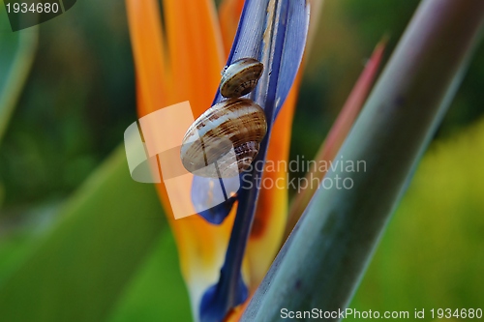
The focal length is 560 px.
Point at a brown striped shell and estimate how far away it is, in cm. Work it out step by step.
Location: (224, 139)
Opposite edges: (188, 170), (260, 107)
Span in the image = √((260 - 188)² + (170 - 107)²) = 96 px
True span ≈ 1.6 cm
Distance from the camera = focal length · true span / span in the image = 560 · 1.6 / 96 = 9.3 cm
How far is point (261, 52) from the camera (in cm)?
9.6
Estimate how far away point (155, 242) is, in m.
0.102
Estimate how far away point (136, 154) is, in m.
0.101
